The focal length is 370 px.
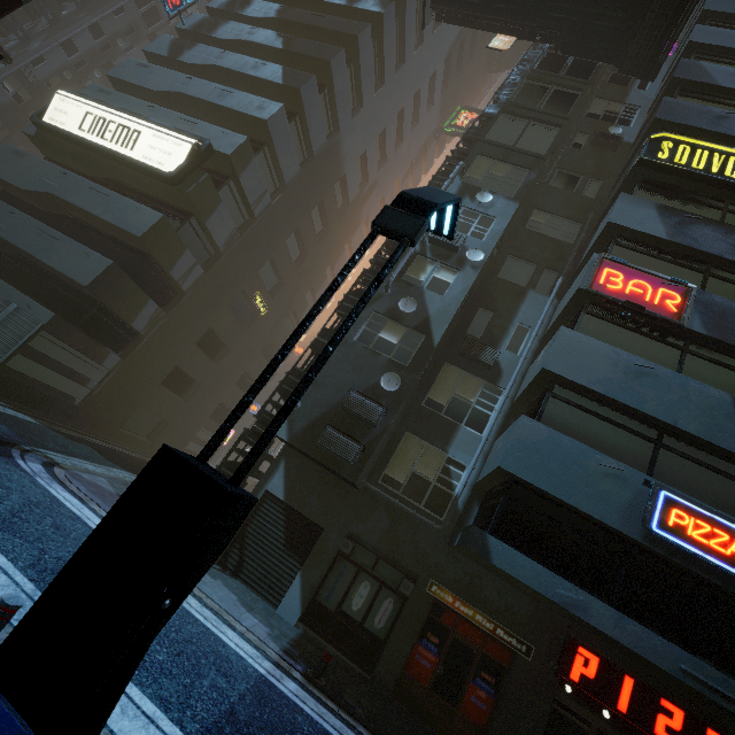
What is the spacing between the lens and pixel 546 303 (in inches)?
558

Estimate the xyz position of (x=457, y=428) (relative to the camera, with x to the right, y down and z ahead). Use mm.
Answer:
(3018, 2057, 12305)

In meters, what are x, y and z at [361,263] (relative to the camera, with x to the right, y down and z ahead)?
(-0.86, -14.08, 49.78)

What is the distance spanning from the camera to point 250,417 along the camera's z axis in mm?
41250

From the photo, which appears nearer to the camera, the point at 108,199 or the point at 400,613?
the point at 400,613

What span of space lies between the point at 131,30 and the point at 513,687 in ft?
178

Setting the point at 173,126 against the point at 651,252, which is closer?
the point at 651,252

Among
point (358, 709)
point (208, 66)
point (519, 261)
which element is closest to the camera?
point (358, 709)

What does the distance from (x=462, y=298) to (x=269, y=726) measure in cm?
1171

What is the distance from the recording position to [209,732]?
499 centimetres

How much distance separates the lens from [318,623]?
10.5 meters

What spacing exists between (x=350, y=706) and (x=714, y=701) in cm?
697

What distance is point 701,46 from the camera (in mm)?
15914

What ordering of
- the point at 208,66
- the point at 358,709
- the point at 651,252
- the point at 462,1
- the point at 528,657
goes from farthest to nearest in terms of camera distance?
the point at 208,66, the point at 462,1, the point at 651,252, the point at 528,657, the point at 358,709

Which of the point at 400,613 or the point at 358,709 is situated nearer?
the point at 358,709

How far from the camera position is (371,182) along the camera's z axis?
31203 mm

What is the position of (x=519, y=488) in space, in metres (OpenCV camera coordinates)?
(3.68, 2.93, 8.90)

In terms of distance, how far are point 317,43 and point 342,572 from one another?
1094 inches

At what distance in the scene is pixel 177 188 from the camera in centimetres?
1702

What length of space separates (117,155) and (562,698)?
2642cm

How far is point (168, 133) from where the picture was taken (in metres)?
17.5

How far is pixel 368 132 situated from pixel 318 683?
31232 mm

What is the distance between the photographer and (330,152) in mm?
24562
